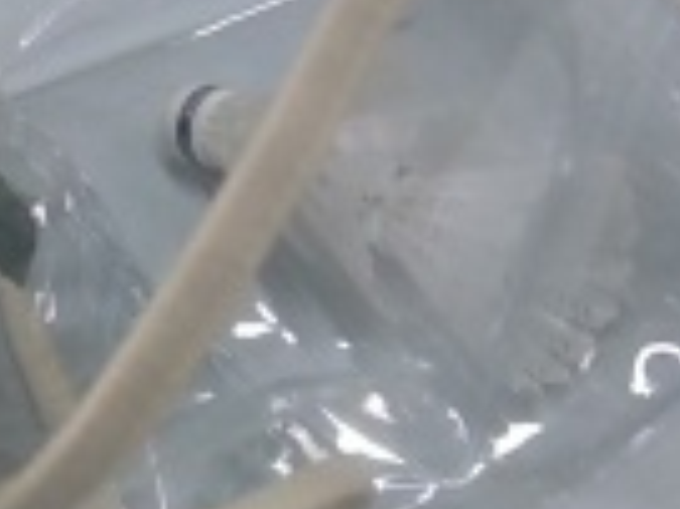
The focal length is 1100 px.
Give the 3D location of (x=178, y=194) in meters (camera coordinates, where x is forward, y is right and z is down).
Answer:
(0.352, -0.052, -0.020)

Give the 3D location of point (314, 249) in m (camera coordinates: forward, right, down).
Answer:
(0.330, -0.008, -0.002)

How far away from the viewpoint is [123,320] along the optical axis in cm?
32.0

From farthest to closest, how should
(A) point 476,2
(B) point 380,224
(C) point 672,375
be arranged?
(A) point 476,2, (B) point 380,224, (C) point 672,375

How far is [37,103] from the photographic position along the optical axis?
1.266 feet

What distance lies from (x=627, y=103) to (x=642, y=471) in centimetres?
12.7

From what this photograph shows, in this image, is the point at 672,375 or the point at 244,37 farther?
the point at 244,37

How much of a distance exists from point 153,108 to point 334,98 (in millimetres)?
241

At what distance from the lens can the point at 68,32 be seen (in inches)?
16.19

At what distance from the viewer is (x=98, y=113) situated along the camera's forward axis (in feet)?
1.246

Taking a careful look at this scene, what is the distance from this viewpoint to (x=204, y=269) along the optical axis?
0.140m

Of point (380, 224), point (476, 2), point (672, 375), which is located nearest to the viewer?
point (672, 375)

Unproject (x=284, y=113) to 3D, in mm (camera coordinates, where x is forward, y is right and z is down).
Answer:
(145, -7, -19)

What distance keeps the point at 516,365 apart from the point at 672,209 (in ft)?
0.233

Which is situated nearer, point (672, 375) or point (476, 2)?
point (672, 375)

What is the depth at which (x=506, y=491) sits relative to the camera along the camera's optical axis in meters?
0.279

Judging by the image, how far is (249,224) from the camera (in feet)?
0.466

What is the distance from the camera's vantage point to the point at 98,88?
387mm

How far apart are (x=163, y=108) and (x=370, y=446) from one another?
151 millimetres

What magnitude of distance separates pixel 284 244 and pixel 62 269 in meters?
0.068

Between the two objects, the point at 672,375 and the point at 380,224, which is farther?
the point at 380,224

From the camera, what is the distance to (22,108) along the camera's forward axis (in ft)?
1.265
